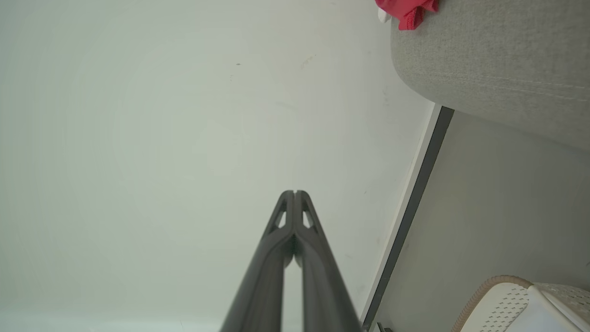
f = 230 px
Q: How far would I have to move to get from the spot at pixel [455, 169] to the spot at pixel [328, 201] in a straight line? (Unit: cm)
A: Approximately 37.6cm
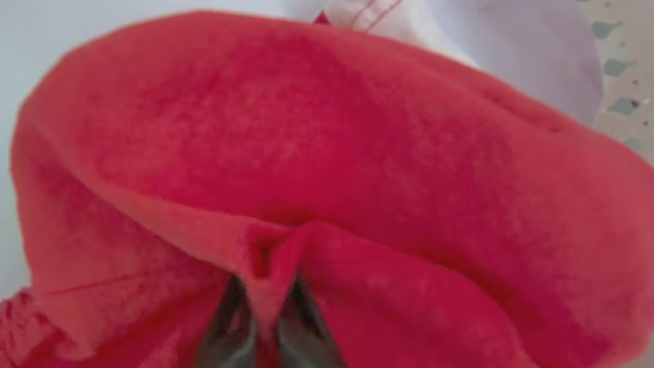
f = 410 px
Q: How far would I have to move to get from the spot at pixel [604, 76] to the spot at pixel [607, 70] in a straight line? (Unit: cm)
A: Approximately 0.4cm
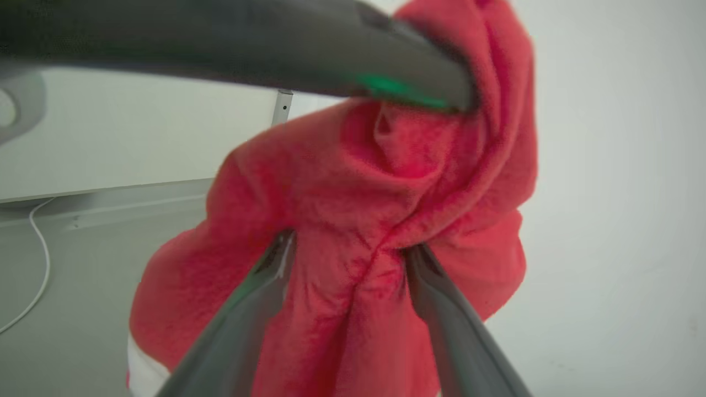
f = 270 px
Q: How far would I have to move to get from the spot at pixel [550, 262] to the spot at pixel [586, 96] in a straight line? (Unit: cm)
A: Approximately 31.9cm
